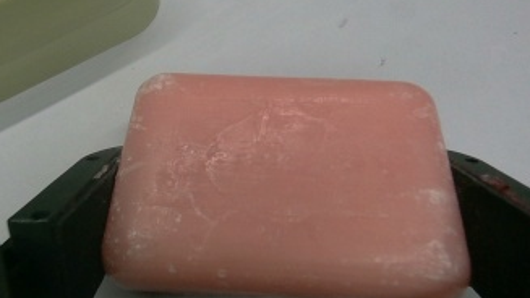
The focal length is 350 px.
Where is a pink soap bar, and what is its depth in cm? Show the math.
Position in the image: (286, 200)
Opposite edges: (117, 179), (453, 196)
Span in the image = √((453 - 117)² + (196 - 179)²) = 336 px
True span ≈ 6.9 cm
Distance from the camera = focal length × true span / span in the image = 350 × 6.9 / 336 = 7.2 cm
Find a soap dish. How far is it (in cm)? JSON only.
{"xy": [8, 13], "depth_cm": 10.2}
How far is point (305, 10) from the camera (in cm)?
13.7
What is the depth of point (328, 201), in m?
0.07
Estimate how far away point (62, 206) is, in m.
0.06
